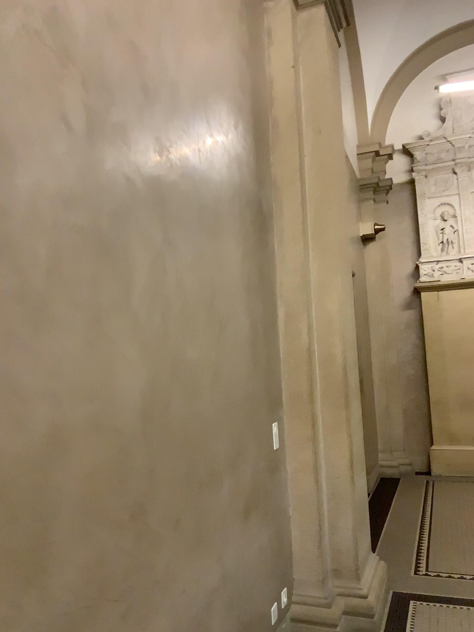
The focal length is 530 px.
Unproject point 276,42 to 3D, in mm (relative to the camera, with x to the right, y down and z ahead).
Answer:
(245, -1727, 3342)

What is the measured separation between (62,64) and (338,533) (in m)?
2.95

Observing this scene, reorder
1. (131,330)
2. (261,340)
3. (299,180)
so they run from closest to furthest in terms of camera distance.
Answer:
(131,330) < (261,340) < (299,180)

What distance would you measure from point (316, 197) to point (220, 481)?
1.92 metres

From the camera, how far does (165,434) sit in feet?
5.96

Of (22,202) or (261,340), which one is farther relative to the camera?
(261,340)

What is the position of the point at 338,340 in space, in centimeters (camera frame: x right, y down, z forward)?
(65, 17, 339)

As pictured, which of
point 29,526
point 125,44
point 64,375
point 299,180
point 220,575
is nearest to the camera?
point 29,526

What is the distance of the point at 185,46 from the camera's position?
2.23 metres

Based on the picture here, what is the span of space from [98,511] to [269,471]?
5.37 feet

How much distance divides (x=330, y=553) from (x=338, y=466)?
1.67ft

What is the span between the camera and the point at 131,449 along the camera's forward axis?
1606 millimetres

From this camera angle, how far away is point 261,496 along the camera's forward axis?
275cm

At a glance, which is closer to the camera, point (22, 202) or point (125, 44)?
point (22, 202)

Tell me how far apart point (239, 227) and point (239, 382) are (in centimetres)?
80

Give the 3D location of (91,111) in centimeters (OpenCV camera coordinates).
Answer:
(-43, -60, 155)

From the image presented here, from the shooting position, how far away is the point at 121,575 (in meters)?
1.50

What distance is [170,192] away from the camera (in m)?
2.00

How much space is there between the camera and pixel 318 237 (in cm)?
334

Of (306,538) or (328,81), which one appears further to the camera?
(328,81)

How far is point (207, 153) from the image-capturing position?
2.38 m

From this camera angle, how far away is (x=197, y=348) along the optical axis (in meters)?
2.12

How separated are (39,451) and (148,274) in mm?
742
